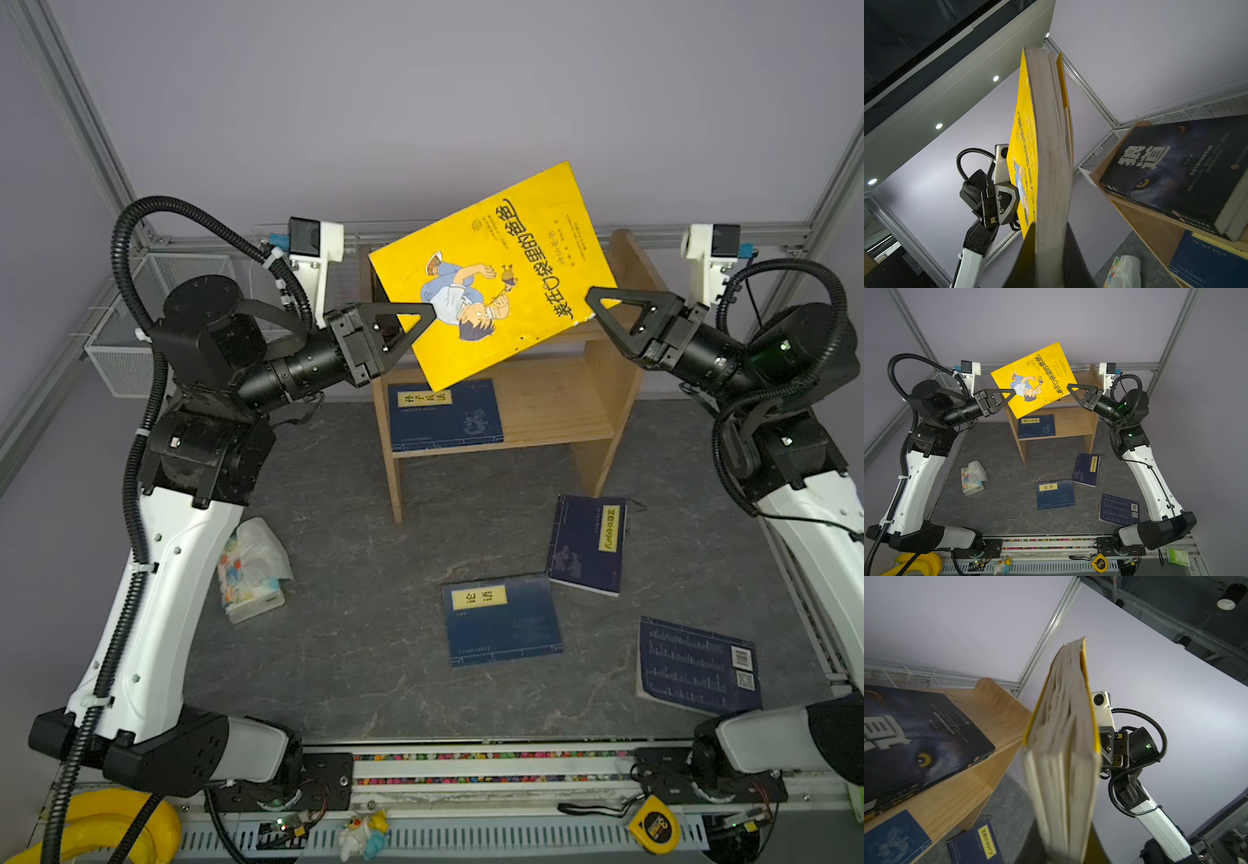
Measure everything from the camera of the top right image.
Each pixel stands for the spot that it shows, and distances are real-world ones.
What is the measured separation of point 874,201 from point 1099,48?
1.06m

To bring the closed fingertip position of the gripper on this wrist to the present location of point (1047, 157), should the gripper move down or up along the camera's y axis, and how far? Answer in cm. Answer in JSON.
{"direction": "up", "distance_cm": 4.1}

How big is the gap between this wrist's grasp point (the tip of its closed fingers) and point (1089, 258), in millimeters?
859

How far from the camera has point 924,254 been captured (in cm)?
66.8

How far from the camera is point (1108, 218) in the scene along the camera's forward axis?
32.47 inches

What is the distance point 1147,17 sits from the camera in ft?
1.37

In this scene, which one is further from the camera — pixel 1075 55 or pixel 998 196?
pixel 1075 55

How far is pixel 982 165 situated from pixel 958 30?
67.08 inches

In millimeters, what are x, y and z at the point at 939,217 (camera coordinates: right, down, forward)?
(-519, 307, 699)

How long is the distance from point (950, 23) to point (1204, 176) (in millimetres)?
2460

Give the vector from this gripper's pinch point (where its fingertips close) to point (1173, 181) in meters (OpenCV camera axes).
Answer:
(0.155, -0.003, 0.119)

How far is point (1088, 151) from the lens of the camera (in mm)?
843

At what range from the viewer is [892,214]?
0.66 meters

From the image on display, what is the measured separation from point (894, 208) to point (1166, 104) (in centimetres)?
113.1

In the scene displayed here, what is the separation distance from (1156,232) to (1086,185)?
1.453 ft

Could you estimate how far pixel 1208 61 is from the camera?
1.268 feet

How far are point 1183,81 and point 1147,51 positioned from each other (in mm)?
126

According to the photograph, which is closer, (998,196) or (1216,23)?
(998,196)

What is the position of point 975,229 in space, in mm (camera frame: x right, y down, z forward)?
(-182, 179, 359)

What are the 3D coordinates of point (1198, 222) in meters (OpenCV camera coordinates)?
(0.139, 0.072, 0.168)

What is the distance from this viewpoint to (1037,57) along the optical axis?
0.08 metres

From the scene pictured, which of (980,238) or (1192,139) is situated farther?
(980,238)

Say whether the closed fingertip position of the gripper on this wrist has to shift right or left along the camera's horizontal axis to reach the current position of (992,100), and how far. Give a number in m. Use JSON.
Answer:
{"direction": "left", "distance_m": 0.308}

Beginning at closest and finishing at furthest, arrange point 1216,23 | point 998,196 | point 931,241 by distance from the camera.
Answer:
point 998,196 → point 1216,23 → point 931,241

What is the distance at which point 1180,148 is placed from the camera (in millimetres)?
248

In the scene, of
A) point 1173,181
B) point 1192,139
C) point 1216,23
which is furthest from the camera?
point 1216,23

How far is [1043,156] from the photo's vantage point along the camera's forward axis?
76mm
